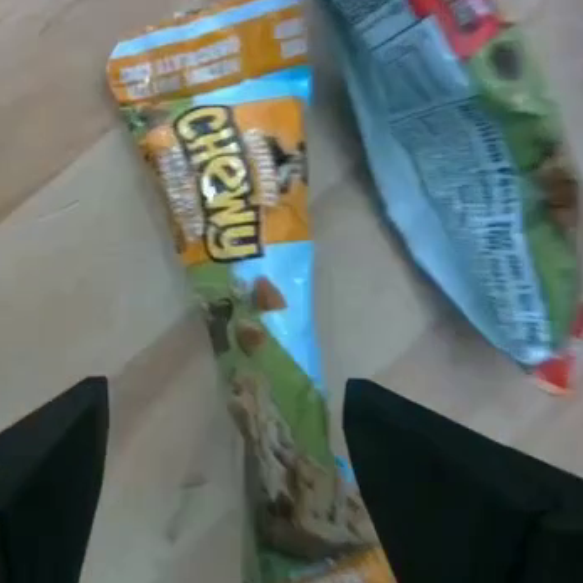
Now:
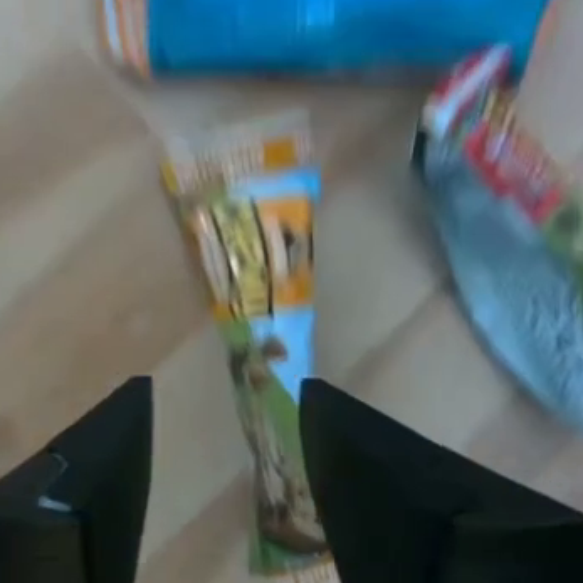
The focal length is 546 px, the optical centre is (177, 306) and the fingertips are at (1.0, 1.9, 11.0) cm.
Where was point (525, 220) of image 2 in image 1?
[451, 53]
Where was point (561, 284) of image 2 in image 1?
[495, 157]
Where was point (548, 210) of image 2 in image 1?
[482, 38]
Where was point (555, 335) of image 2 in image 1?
[486, 230]
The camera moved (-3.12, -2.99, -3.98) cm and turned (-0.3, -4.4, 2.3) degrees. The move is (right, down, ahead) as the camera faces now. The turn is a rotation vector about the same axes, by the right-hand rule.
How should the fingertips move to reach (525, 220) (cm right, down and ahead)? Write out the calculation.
Match in image 1: (451, 53)
Lens distortion: small
Corrected for the turn = (451, 53) rotated by (0.3, 4.4, -2.3) degrees = (495, 27)
Disparity in y = 27 − 220 = -193 px
Pixels from centre = 27 − 306 = -279 px
Depth = (focal length × move down − pixels from centre × move ahead) ÷ disparity = (546 × (-2.99) − (-279) × (-3.98)) ÷ (-193) = (-1632.54 − 1110.42) ÷ (-193) = -2742.96 ÷ (-193) = 14.2 cm
Right of the camera = (x − centre x) × depth ÷ focal length = (525 − 177) × 14.2 ÷ 546 = 9.1 cm
Down from the camera = (y − centre y) × depth ÷ focal length = (220 − 306) × 14.2 ÷ 546 = -2.2 cm
Offset = (right, down, depth) − fingertips = (9.1, -2.2, 14.2) − (1.0, 1.9, 11.0) = (8.1, -4.1, 3.2) cm
Between the fingers? no
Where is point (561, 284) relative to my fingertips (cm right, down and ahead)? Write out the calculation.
Match in image 1: (495, 157)
Lens distortion: small
Corrected for the turn = (495, 157) rotated by (0.3, 4.4, -2.3) degrees = (548, 132)
Disparity in y = 132 − 284 = -152 px
Pixels from centre = 132 − 306 = -174 px
Depth = (focal length × move down − pixels from centre × move ahead) ÷ disparity = (546 × (-2.99) − (-174) × (-3.98)) ÷ (-152) = (-1632.54 − 692.52) ÷ (-152) = -2325.06 ÷ (-152) = 15.3 cm
Right of the camera = (x − centre x) × depth ÷ focal length = (561 − 177) × 15.3 ÷ 546 = 10.8 cm
Down from the camera = (y − centre y) × depth ÷ focal length = (284 − 306) × 15.3 ÷ 546 = -0.6 cm
Offset = (right, down, depth) − fingertips = (10.8, -0.6, 15.3) − (1.0, 1.9, 11.0) = (9.8, -2.5, 4.3) cm
Between the fingers? no
